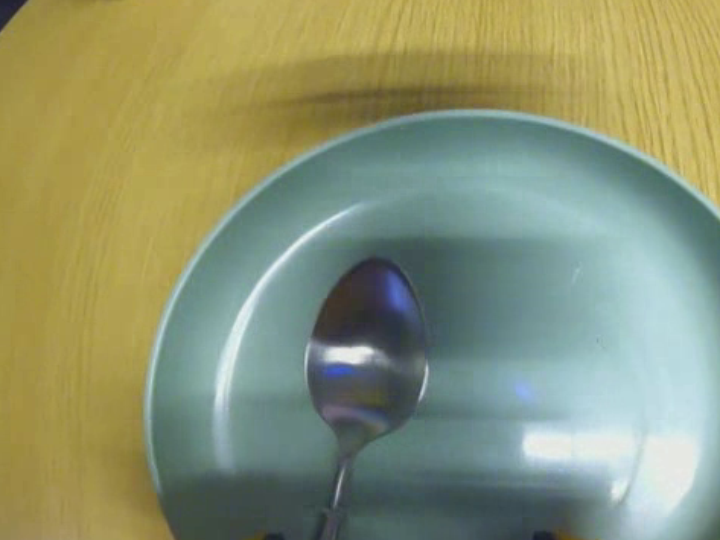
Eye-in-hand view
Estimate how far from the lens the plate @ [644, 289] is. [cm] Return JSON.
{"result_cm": 14.5}
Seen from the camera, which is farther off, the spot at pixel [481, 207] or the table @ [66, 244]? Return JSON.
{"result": "table @ [66, 244]"}
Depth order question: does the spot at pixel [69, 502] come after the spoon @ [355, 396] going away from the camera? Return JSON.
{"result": true}
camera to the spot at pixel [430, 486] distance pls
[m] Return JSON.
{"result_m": 0.144}
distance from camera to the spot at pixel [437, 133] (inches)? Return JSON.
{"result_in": 6.4}
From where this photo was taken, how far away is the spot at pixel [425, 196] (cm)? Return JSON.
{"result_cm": 17.3}
